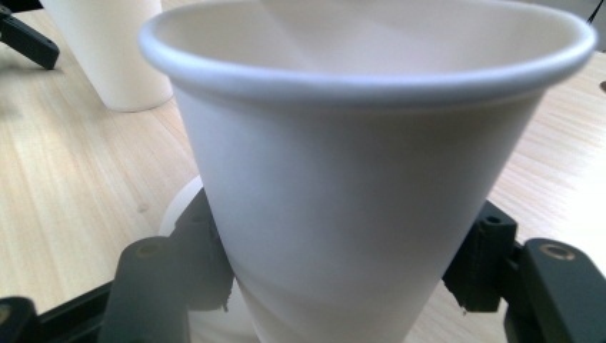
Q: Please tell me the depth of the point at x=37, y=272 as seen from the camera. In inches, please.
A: roughly 5.6 in
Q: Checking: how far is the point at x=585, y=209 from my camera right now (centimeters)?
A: roughly 18.6 cm
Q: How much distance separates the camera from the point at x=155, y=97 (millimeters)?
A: roughly 243 mm
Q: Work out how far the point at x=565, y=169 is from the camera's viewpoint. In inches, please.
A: roughly 8.4 in
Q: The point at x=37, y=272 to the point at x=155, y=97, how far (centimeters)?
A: roughly 14.6 cm
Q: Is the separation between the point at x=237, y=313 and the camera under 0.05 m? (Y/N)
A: N
